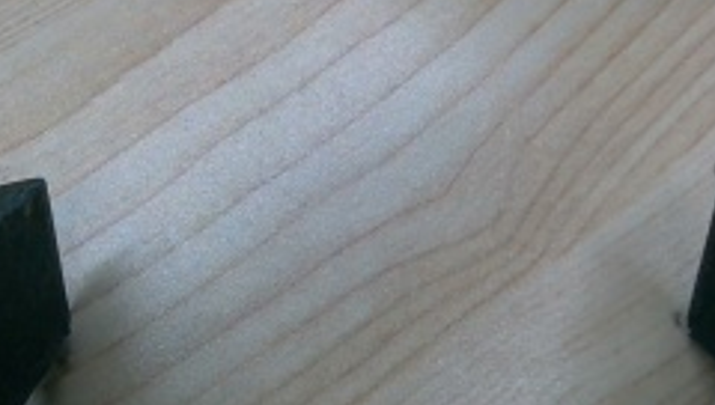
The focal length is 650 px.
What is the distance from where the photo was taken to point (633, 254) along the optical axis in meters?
0.103

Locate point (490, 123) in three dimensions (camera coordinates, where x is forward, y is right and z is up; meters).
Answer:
(0.111, 0.022, 0.013)

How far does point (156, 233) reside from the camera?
0.329 feet

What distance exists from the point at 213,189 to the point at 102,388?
0.113 ft

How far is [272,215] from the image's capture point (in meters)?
0.102

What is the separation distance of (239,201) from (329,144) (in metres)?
0.018

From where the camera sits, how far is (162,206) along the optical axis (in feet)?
0.335

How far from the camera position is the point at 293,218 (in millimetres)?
102

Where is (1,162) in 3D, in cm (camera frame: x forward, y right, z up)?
(10.4, -5.8, 0.7)

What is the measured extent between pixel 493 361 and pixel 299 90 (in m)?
0.055

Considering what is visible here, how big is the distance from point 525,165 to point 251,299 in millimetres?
50

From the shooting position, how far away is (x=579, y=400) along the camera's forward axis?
0.093 metres

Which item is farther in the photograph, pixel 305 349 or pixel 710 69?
pixel 710 69

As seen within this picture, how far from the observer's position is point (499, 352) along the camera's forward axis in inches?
3.76

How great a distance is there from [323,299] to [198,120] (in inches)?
1.47

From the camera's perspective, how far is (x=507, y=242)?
0.103m

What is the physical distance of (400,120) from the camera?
0.362ft

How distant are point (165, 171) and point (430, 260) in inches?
1.77

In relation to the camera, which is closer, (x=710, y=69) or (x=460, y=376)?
(x=460, y=376)

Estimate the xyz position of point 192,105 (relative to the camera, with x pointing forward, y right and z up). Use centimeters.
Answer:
(10.9, -2.8, 1.6)
